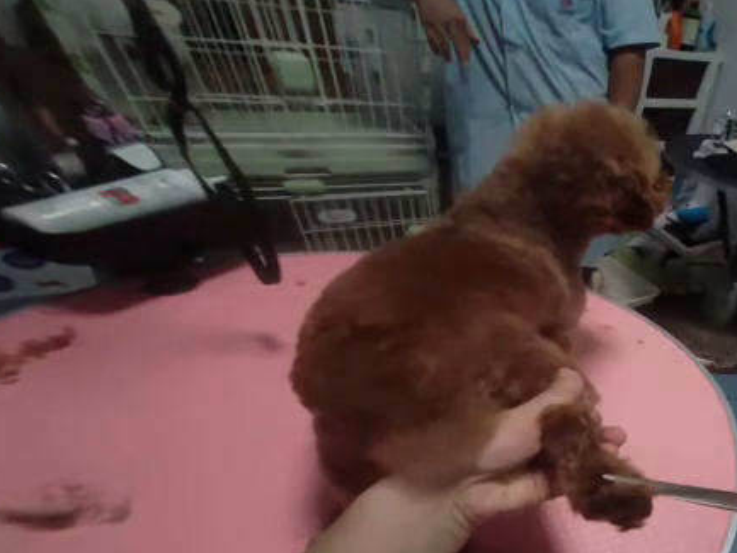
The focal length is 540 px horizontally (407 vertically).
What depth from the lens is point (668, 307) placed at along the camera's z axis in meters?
1.81

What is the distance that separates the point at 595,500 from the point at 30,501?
1.448ft

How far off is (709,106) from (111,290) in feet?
6.59

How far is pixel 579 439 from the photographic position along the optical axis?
0.831ft

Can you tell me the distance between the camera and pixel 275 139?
162.1 cm

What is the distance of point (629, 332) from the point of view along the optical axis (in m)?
0.60

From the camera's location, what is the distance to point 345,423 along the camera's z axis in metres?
0.30

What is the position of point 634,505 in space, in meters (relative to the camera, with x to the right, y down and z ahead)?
(0.111, 0.141, 0.220)

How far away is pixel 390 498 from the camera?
0.881 ft

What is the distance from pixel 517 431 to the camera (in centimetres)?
27.1

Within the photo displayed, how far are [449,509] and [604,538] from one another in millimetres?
188

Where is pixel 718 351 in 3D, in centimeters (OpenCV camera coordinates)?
(105.5, 26.8, 152.8)

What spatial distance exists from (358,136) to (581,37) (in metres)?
0.61

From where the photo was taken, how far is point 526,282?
1.289 ft

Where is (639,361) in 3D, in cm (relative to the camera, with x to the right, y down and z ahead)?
(26.9, 10.8, 54.4)

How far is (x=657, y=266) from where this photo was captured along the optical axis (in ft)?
6.34
